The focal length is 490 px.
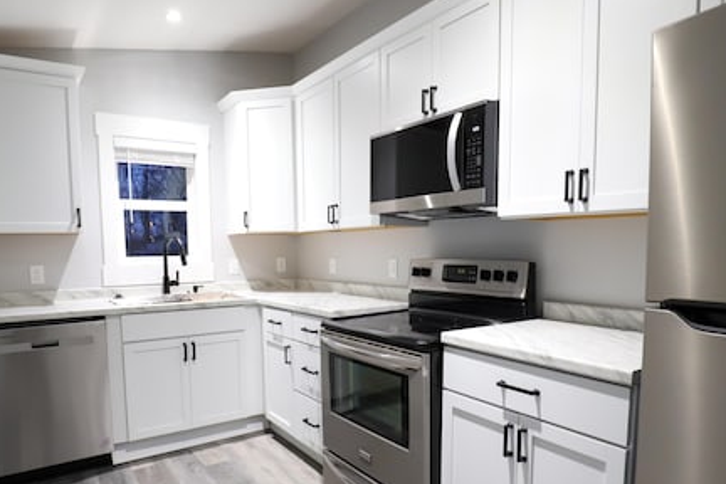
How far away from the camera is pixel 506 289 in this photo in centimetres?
221

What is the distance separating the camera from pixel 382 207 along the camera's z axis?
249 cm

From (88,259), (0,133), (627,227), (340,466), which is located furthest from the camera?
(88,259)

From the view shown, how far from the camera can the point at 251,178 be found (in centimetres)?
350

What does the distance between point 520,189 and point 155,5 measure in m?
2.36

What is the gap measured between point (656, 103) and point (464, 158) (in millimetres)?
958

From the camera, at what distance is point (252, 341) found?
3.22 m

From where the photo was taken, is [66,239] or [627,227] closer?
[627,227]

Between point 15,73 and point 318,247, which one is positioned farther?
point 318,247

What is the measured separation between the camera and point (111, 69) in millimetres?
3398

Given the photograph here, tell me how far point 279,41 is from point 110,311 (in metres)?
2.30

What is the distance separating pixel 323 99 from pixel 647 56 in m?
1.92

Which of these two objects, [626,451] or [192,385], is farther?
[192,385]

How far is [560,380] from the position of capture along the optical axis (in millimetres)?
1457

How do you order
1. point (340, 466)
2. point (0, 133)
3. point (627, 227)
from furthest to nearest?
point (0, 133)
point (340, 466)
point (627, 227)

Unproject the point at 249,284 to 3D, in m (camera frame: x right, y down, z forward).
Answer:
(-0.92, 0.35, 3.87)

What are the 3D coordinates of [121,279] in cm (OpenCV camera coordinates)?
(-172, 27, 337)

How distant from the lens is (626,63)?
163 centimetres

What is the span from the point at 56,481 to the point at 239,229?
195cm

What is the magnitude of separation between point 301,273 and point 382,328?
79.3 inches

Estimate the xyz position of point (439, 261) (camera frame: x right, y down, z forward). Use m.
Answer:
(0.40, 0.11, 2.57)

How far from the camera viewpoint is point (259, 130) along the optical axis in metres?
3.47

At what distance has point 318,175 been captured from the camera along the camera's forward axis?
10.4 feet
